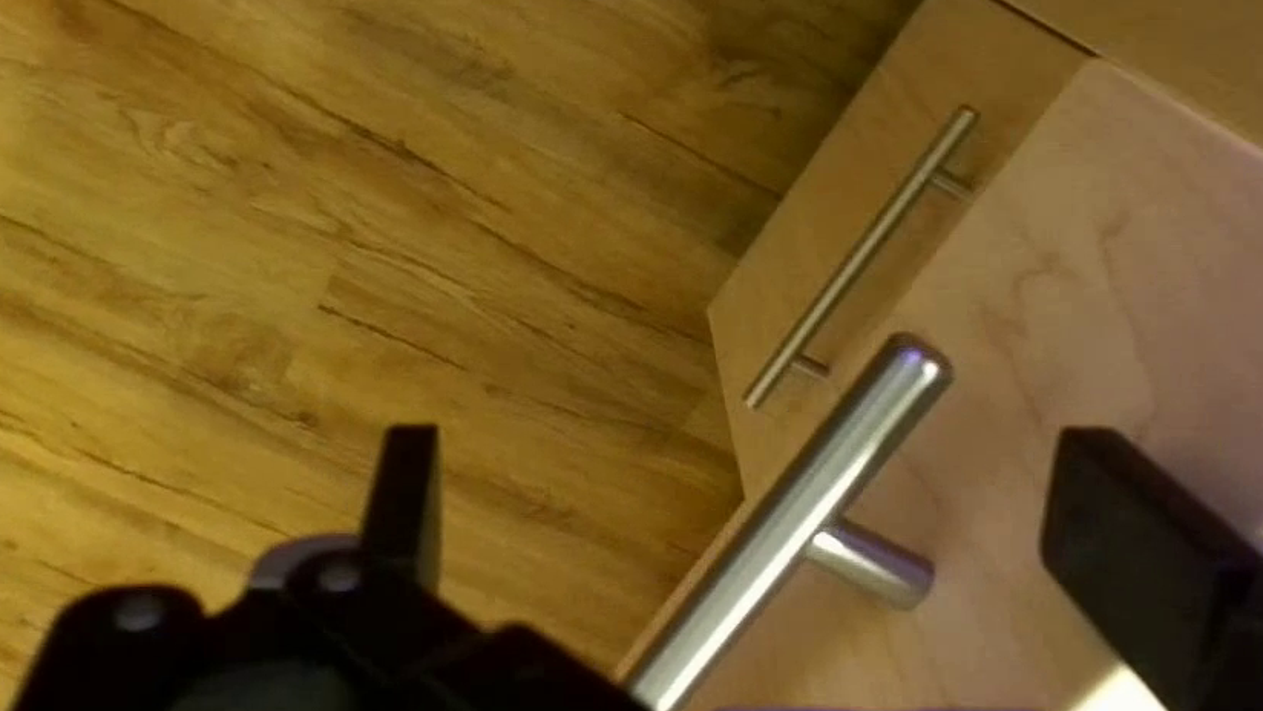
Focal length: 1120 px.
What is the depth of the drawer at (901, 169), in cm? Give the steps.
Real size ≈ 29.9 cm
Edges: (728, 408), (1015, 14)
Apparent size = √((1015 − 728)² + (408 − 14)²) = 487 px
Depth = focal length × real size / apparent size = 1120 × 29.9 / 487 = 68.8 cm
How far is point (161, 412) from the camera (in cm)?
109.1
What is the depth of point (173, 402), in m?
1.086
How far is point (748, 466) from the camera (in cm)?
68.4
